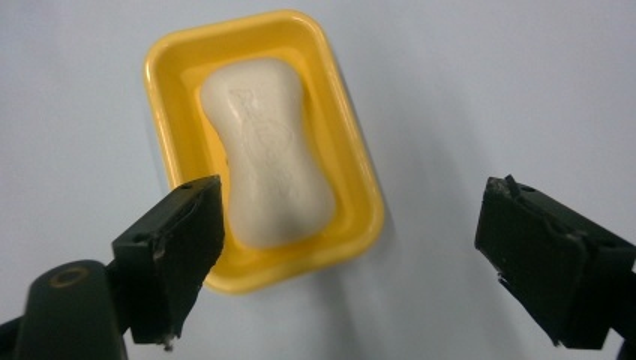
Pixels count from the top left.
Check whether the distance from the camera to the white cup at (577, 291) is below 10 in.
not in the image
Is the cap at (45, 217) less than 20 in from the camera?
not in view
distance from camera to the yellow soap dish at (165, 68) (inches)?
6.4 in
